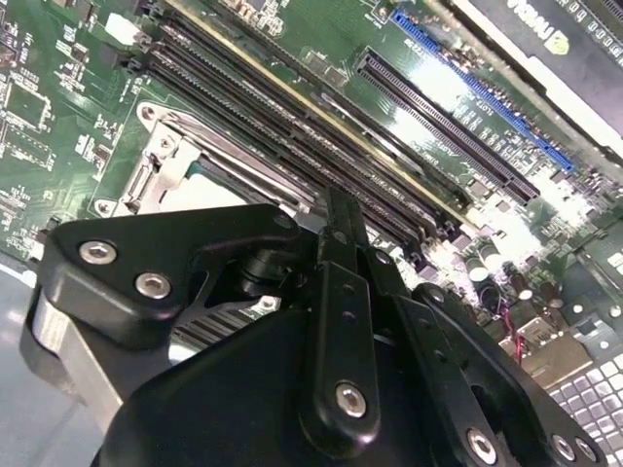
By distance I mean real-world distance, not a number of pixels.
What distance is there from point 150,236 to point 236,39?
0.307 feet

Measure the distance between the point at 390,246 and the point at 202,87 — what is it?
10.9cm

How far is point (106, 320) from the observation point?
0.07m

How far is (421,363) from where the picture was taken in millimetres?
80

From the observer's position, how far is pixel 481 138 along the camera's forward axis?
6.12 inches

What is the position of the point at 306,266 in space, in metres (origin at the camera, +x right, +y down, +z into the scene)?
(-0.001, 0.010, 0.115)

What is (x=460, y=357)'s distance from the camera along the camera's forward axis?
10.2cm

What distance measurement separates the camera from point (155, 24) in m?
0.14

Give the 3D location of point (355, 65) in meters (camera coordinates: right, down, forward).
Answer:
(0.017, -0.062, 0.144)

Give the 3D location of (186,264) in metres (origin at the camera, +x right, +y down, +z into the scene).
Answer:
(-0.026, 0.007, 0.080)

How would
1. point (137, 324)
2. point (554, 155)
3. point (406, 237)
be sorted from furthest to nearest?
point (406, 237)
point (554, 155)
point (137, 324)

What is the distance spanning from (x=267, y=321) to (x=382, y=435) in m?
0.03

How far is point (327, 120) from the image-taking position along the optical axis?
0.15 metres

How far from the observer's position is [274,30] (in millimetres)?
141

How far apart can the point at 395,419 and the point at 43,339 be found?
69mm

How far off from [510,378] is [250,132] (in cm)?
12.5

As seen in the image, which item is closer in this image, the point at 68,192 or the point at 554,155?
the point at 554,155

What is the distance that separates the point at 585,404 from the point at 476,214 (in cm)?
9.3

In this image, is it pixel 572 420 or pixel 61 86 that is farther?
pixel 61 86

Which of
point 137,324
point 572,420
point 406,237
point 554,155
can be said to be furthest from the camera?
point 406,237

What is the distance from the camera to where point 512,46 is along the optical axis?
0.08 meters

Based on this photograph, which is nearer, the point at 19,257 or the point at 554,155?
the point at 554,155

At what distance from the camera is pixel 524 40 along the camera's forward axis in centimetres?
7.5
